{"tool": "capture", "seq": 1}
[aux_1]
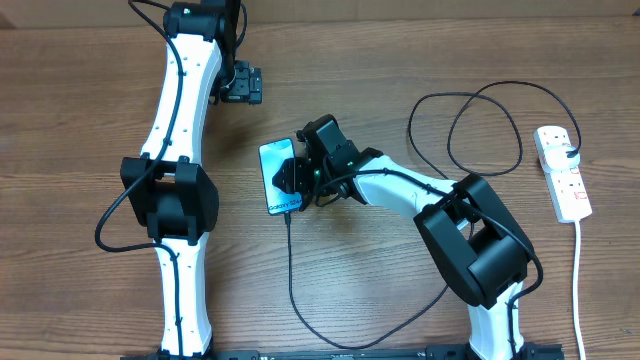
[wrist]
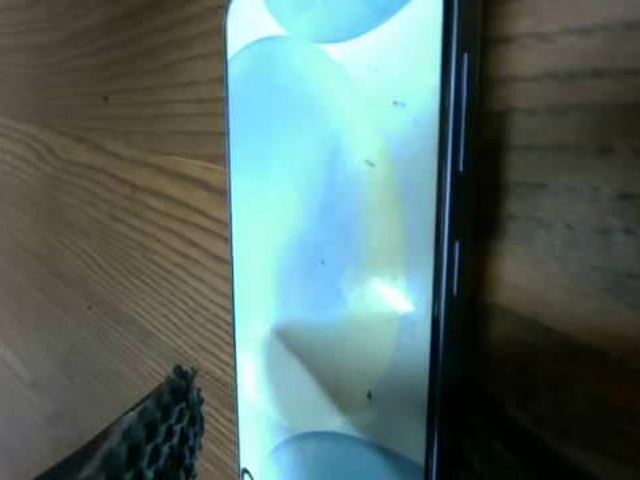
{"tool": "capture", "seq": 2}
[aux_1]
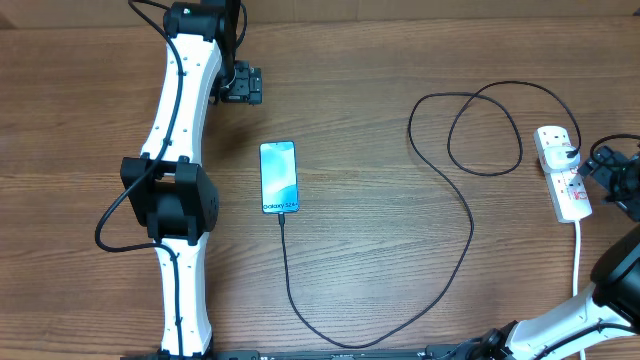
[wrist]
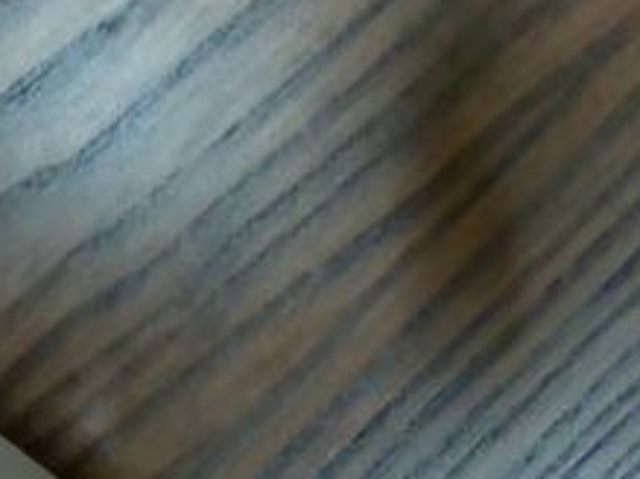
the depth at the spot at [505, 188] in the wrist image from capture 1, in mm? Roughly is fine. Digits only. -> 84
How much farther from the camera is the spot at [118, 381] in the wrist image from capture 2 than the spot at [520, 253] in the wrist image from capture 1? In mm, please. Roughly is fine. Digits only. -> 50
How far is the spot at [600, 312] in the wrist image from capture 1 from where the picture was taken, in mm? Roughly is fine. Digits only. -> 76
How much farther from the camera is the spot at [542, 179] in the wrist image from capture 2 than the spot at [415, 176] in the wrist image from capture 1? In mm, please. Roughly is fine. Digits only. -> 43
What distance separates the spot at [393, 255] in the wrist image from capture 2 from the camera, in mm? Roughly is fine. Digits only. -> 131
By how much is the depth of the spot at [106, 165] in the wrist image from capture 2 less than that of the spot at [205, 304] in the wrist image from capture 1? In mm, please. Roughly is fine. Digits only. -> 24
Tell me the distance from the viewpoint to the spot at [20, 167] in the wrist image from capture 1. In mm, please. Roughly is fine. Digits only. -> 252
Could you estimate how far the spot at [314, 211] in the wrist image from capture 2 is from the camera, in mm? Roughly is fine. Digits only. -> 129
